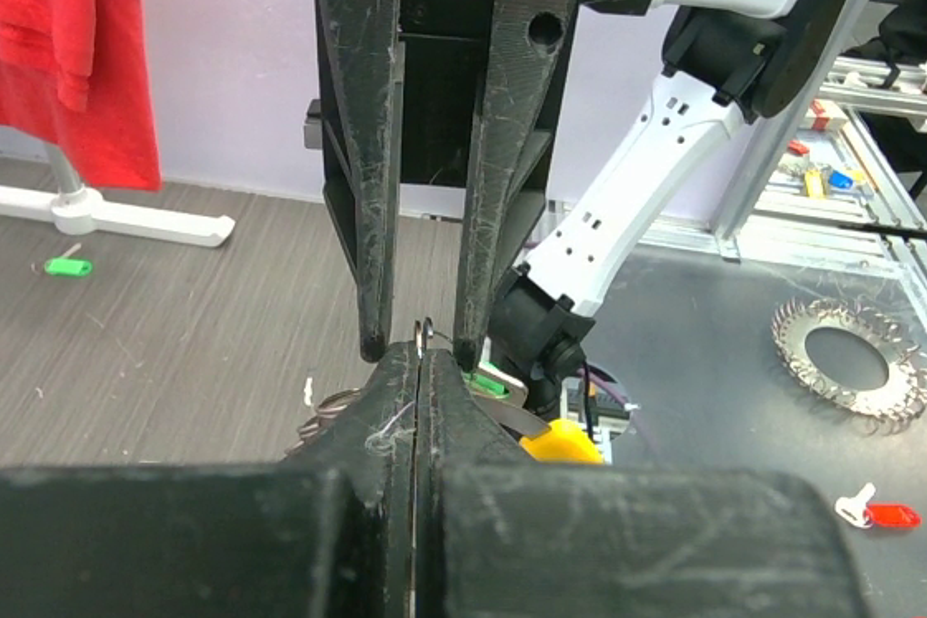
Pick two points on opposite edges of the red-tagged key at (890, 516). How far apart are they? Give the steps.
Real size ~ 4.6 cm
Edge pixels: (868, 516), (919, 516)
Size in pixels = 919 - 868 = 51 px
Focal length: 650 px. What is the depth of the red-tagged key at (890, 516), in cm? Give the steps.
Depth = focal length * real size / size in pixels = 650 * 4.6 / 51 = 58.6 cm
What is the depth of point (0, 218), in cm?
74.8
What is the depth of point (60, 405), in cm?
58.5
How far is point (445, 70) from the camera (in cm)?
18.2
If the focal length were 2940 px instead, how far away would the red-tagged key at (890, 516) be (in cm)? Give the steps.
Depth = focal length * real size / size in pixels = 2940 * 4.6 / 51 = 265.2 cm
